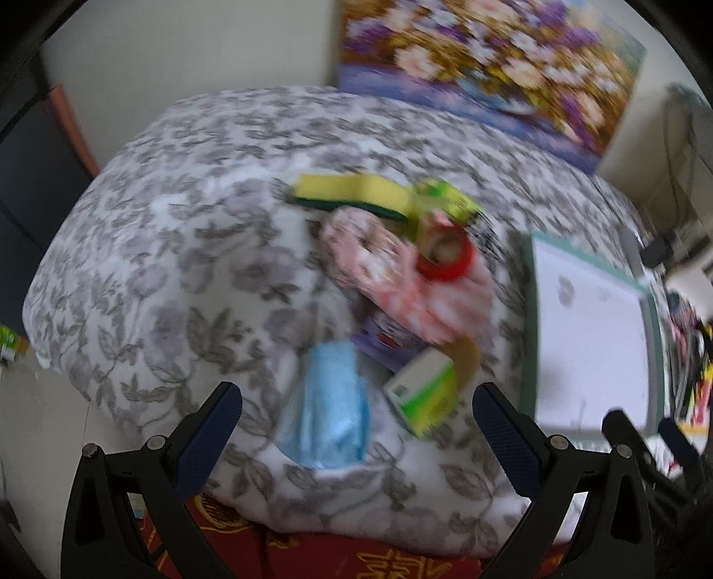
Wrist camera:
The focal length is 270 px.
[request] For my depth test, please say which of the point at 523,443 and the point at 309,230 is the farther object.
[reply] the point at 309,230
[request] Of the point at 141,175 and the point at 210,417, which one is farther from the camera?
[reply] the point at 141,175
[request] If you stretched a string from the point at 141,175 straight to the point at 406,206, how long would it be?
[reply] 0.477 m
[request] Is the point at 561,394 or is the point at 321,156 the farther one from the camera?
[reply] the point at 321,156
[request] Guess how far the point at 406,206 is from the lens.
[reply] 0.232 m
